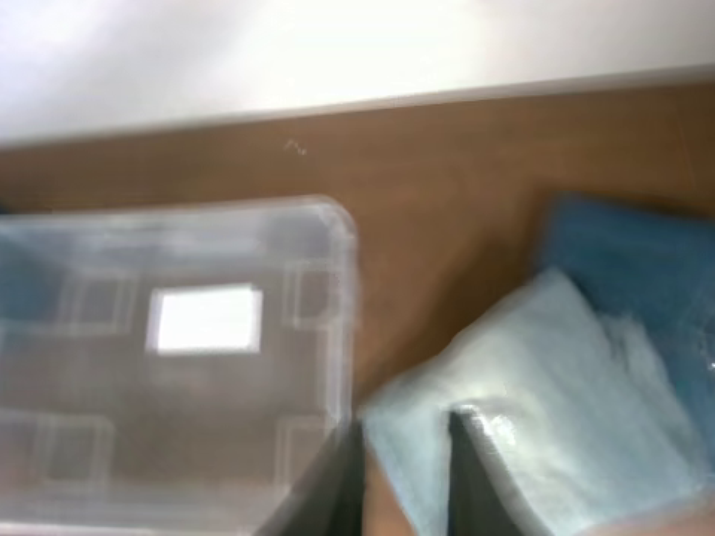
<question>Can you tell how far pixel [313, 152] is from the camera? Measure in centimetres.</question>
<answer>Around 61.8 centimetres.</answer>
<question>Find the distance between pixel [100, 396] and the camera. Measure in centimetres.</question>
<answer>Around 56.9 centimetres.</answer>
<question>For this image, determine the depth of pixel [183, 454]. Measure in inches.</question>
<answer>Around 20.8 inches.</answer>
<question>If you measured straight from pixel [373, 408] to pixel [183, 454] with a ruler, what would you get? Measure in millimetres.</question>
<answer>Around 221 millimetres.</answer>
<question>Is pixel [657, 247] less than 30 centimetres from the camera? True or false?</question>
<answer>False.</answer>
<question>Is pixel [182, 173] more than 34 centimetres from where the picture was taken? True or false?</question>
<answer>True.</answer>
